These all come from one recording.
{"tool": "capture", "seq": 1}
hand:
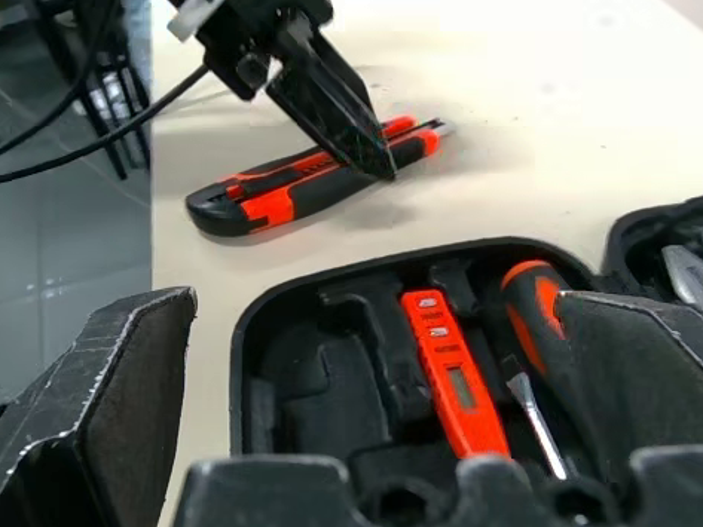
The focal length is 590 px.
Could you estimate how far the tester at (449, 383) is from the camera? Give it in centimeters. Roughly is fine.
20 cm.
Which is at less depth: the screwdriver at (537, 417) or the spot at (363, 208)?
The screwdriver at (537, 417).
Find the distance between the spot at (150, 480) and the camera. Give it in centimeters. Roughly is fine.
7 cm.
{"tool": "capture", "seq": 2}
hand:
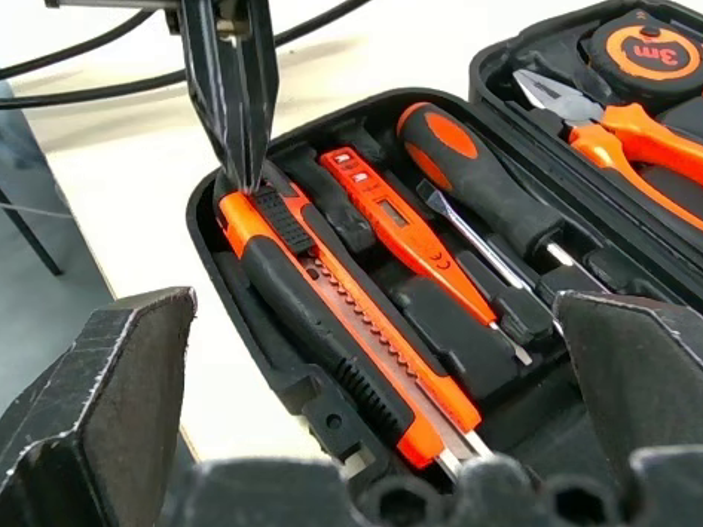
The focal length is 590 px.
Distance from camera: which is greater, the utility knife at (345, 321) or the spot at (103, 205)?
The spot at (103, 205).
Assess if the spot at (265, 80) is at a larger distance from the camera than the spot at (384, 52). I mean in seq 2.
No.
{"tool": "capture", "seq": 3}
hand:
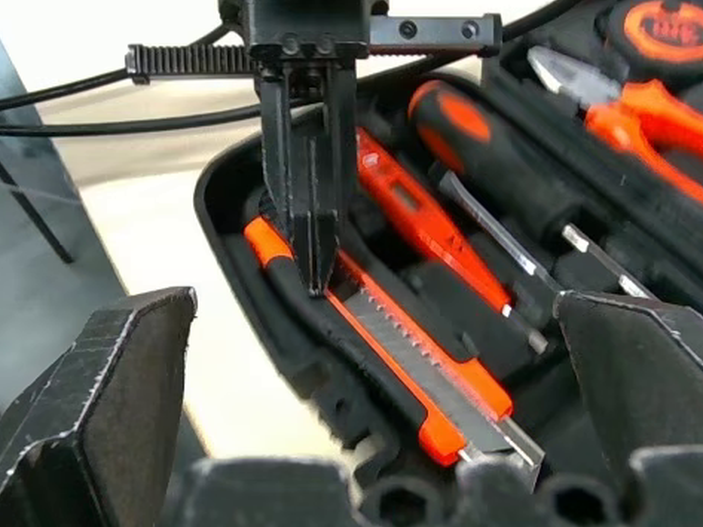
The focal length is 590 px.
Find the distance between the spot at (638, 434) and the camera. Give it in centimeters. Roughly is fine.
8 cm.
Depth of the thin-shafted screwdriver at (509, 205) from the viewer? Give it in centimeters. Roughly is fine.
23 cm.
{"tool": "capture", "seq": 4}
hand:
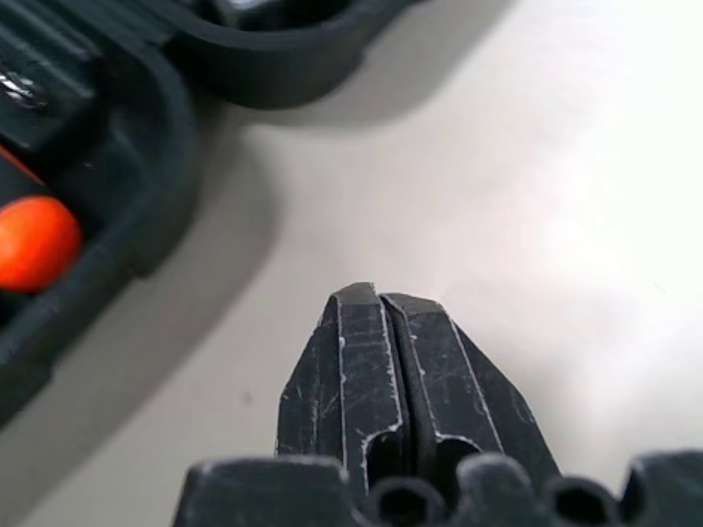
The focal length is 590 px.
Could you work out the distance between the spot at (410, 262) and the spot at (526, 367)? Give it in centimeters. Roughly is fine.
3 cm.
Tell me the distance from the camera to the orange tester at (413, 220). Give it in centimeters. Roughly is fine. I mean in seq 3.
23 cm.
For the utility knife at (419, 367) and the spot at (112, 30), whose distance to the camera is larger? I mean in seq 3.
The spot at (112, 30).
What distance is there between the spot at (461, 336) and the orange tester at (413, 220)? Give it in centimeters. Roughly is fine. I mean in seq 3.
5 cm.
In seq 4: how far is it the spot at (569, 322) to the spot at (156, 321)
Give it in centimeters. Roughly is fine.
9 cm.
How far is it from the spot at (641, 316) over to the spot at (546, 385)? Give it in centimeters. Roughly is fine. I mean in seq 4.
3 cm.
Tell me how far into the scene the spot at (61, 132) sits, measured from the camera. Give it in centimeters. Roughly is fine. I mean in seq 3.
28 cm.
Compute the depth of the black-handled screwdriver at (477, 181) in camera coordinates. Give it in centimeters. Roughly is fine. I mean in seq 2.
24 cm.
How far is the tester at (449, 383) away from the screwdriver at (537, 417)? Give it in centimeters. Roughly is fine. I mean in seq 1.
3 cm.
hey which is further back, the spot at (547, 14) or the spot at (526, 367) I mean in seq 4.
The spot at (547, 14).
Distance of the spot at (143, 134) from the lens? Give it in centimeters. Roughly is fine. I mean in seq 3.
29 cm.
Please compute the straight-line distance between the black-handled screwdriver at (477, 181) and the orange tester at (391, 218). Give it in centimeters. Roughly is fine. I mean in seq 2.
4 cm.
